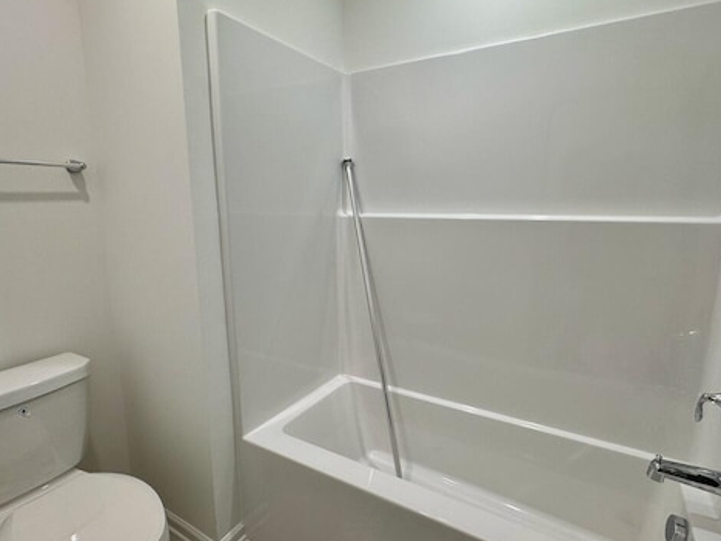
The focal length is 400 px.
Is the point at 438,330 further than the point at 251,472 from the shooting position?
Yes

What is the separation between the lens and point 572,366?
1.53 metres

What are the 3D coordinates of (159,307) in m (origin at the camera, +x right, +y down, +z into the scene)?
(-0.72, 0.13, 1.46)

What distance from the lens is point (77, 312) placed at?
5.01 ft

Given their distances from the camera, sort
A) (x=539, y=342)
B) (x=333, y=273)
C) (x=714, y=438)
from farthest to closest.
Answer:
1. (x=333, y=273)
2. (x=539, y=342)
3. (x=714, y=438)

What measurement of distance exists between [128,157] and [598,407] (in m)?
1.93

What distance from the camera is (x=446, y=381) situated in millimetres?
1808

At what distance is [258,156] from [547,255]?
114cm

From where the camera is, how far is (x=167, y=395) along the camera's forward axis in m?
1.51

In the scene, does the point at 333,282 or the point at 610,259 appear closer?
the point at 610,259

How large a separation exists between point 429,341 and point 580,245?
0.74 metres

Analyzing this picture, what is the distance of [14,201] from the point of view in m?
1.35

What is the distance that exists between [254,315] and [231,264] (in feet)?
0.75

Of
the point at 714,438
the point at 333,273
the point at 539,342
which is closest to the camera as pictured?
the point at 714,438

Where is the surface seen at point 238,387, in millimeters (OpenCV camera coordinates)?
(-446, 430, 1481)

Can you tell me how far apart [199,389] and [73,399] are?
398 mm

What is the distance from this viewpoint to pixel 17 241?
136 cm

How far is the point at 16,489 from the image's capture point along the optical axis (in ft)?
4.06

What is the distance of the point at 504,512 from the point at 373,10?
2217mm

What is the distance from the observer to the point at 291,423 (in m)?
1.63

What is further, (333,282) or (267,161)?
(333,282)

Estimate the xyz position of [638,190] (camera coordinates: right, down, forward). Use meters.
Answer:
(0.96, -0.28, 1.38)

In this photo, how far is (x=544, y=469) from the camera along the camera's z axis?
1584 millimetres
